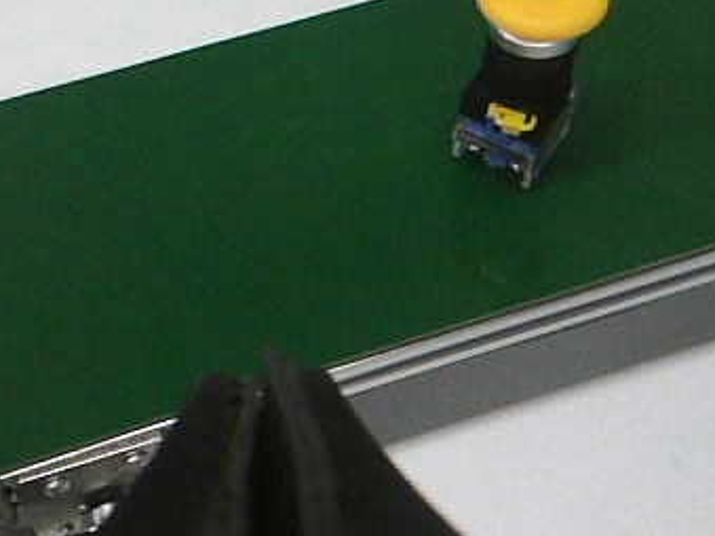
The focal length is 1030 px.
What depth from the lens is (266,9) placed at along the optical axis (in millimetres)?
504

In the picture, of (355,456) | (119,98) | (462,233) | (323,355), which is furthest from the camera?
(119,98)

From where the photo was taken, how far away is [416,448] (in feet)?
1.256

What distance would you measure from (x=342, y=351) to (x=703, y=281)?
124 millimetres

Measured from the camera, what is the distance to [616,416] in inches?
15.31

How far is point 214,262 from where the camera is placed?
13.50 inches

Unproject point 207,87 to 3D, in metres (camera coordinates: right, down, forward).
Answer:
(-0.057, -0.068, 0.386)

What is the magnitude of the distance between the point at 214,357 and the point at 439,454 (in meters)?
0.101

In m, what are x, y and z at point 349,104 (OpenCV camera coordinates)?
(-0.003, -0.060, 0.381)

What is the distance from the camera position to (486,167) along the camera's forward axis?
36.4cm

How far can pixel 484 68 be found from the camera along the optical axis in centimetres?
32.2

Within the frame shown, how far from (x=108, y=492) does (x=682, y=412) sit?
0.206 meters

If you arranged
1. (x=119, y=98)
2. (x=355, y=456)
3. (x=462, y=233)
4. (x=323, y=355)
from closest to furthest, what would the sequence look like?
(x=355, y=456)
(x=323, y=355)
(x=462, y=233)
(x=119, y=98)

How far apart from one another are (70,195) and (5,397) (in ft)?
0.260

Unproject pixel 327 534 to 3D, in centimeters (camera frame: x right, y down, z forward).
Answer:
(-0.2, 2.1, 8.3)

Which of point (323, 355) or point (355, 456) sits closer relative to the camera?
point (355, 456)

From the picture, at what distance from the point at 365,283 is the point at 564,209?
7.2 centimetres

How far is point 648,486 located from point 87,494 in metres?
0.191

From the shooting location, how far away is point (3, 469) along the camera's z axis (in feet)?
0.990

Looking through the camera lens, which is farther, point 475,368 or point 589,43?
point 589,43

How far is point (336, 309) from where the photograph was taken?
33.4 centimetres

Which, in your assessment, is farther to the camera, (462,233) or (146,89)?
(146,89)

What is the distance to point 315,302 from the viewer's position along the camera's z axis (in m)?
0.335
